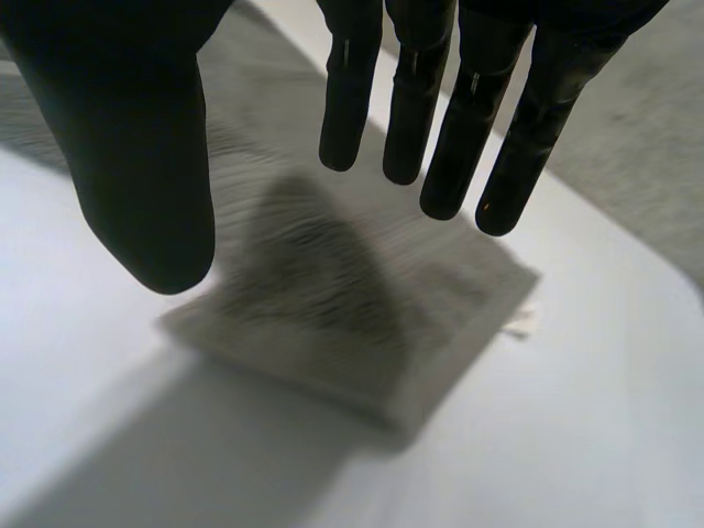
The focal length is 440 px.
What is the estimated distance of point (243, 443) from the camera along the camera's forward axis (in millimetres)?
178

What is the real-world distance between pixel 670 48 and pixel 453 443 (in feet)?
1.860

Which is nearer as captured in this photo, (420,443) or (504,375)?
(420,443)

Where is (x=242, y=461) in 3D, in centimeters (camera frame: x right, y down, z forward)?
(-4.3, 8.1, 17.4)

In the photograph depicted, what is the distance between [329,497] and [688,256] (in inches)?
25.75

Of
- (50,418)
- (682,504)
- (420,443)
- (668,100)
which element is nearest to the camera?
(50,418)

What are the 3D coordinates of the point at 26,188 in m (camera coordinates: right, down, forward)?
(-0.153, -0.034, 0.205)

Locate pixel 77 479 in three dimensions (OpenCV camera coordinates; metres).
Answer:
(-0.092, 0.074, 0.146)

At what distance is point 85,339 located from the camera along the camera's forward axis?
174 millimetres

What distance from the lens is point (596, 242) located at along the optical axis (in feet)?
1.748

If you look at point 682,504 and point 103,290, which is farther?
point 682,504

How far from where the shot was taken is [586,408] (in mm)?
296

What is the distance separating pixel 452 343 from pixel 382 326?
0.052m

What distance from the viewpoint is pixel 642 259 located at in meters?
0.577

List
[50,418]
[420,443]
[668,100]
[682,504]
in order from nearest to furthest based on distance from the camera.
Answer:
[50,418] < [420,443] < [682,504] < [668,100]

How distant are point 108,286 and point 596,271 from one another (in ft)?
1.531

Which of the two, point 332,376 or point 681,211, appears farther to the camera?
point 681,211

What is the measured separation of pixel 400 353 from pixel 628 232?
1.762ft

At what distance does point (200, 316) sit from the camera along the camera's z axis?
205mm

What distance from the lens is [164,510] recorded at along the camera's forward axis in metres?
0.150

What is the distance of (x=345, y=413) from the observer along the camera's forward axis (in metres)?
0.208

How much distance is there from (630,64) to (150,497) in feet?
2.192

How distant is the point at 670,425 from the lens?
332 millimetres
